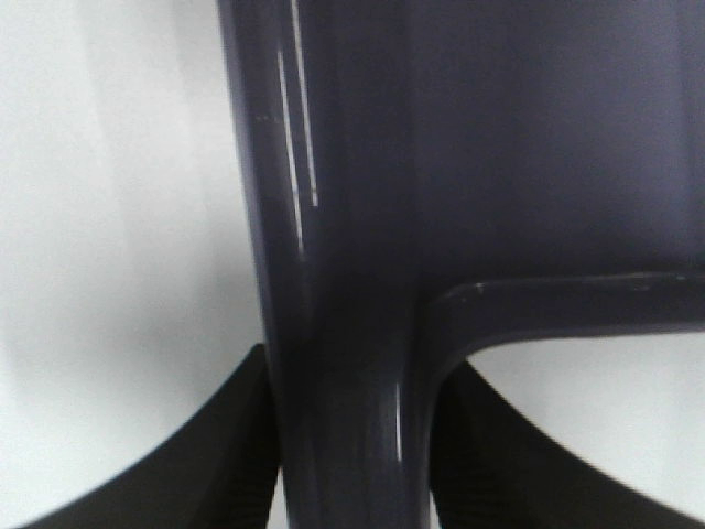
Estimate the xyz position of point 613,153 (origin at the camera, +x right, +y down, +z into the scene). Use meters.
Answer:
(0.058, -0.019, 0.122)

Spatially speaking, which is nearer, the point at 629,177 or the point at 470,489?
the point at 470,489

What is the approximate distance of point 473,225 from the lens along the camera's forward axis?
12.7cm

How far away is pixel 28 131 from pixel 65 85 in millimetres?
14

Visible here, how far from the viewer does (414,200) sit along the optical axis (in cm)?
12.5

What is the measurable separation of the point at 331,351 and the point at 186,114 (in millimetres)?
65

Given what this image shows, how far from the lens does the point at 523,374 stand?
0.145 m

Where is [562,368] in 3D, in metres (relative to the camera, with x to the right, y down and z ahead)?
(0.056, 0.034, 0.145)

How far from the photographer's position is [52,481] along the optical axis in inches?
6.17

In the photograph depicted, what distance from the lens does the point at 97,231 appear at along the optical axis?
130 mm

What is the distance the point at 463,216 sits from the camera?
0.126 meters

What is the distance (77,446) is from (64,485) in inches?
0.61

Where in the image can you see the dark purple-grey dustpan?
(364, 220)

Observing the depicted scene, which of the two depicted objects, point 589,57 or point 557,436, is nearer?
point 589,57

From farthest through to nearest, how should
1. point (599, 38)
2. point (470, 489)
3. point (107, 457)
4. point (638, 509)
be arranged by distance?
1. point (107, 457)
2. point (599, 38)
3. point (470, 489)
4. point (638, 509)

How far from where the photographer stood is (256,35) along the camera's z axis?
11.7cm

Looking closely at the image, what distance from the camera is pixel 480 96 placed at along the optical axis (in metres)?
0.119

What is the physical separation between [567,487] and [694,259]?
8.4 cm
